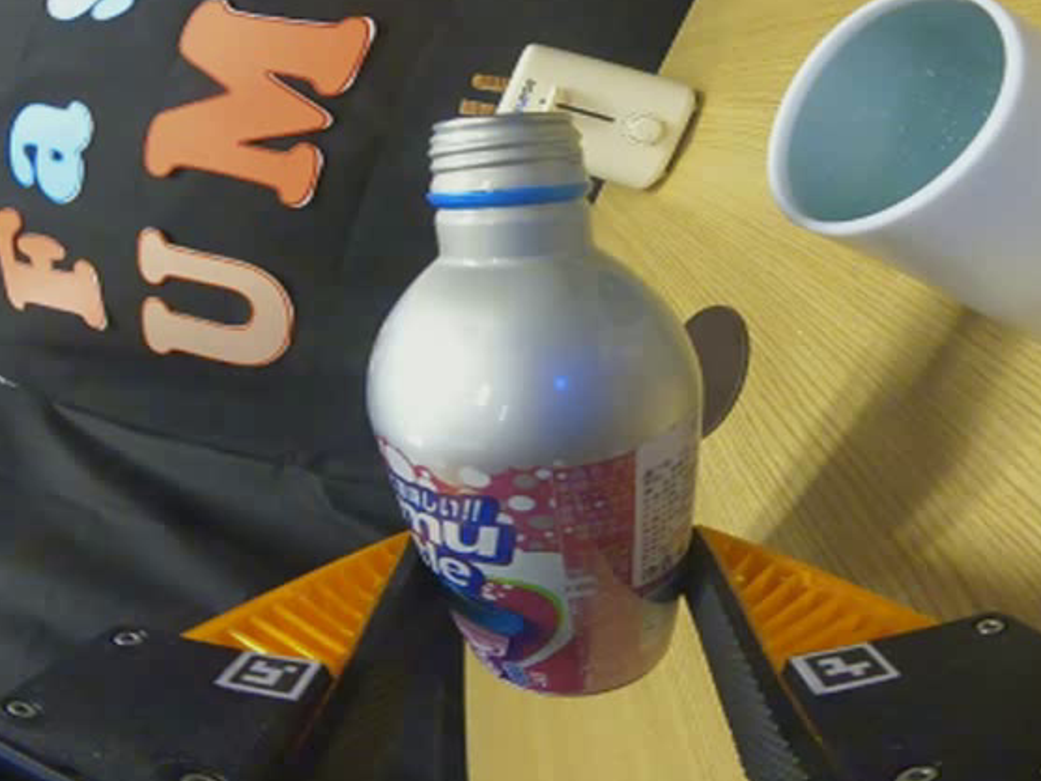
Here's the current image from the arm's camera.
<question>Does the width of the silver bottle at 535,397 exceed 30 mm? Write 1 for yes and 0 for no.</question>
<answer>1</answer>
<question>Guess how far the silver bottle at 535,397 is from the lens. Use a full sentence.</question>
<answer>From the lens, the silver bottle at 535,397 is about 9.8 cm away.</answer>
